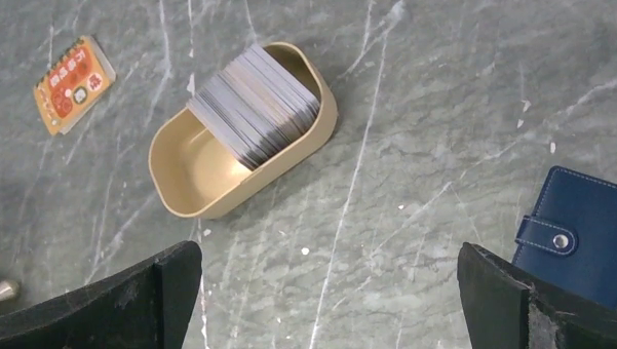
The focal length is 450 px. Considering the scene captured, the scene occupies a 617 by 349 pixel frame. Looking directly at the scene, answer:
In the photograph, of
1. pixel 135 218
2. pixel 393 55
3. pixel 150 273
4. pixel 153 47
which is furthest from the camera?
pixel 153 47

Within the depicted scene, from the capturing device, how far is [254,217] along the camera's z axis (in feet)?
1.447

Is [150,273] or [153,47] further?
[153,47]

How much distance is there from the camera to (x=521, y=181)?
13.46 inches

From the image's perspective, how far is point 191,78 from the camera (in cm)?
50.7

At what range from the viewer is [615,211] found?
29.4 cm

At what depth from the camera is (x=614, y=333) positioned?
65 millimetres

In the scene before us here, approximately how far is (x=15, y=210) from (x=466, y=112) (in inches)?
22.12

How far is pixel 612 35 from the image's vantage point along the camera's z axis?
1.089 ft

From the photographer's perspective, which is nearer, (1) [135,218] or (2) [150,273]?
(2) [150,273]

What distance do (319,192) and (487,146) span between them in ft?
0.503

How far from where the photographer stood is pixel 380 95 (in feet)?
1.334

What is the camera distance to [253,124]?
1.277ft

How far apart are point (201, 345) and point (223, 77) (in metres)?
0.259

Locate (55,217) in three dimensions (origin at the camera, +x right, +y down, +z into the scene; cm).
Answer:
(-30.5, 5.2, 56.1)

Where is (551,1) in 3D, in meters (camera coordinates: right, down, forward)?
(0.200, -0.142, 0.357)

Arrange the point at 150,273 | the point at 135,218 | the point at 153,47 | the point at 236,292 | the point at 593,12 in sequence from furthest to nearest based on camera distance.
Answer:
1. the point at 153,47
2. the point at 135,218
3. the point at 236,292
4. the point at 593,12
5. the point at 150,273

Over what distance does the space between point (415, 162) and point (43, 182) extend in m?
0.468

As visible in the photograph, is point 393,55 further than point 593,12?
Yes

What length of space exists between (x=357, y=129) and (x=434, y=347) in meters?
0.200

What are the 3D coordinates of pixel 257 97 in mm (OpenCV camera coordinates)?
(-43, -66, 392)

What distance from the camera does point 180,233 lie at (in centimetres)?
47.7

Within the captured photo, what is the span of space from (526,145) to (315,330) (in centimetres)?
23.9
